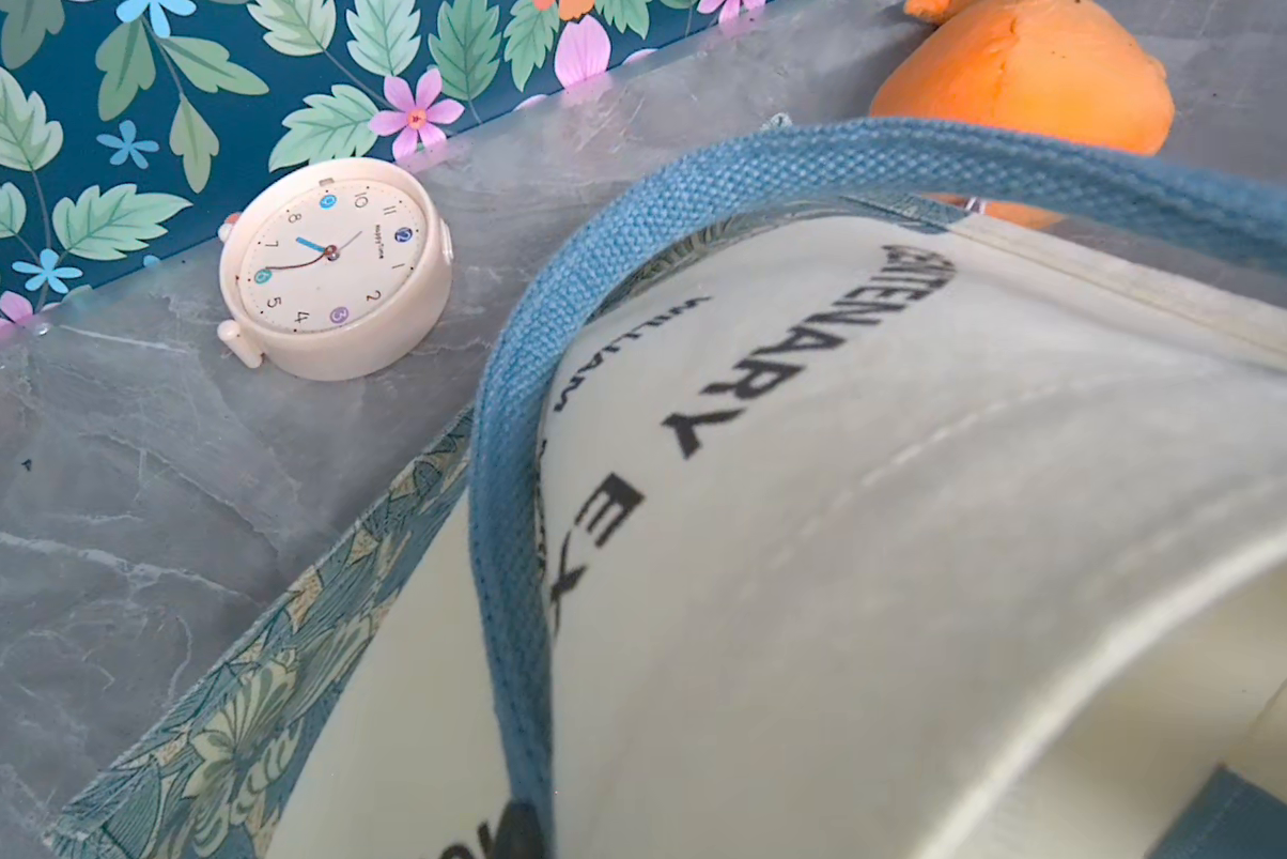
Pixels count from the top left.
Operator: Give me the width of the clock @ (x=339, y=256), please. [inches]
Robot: 5.1in.
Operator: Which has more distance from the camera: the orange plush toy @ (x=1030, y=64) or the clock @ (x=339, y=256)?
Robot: The clock.
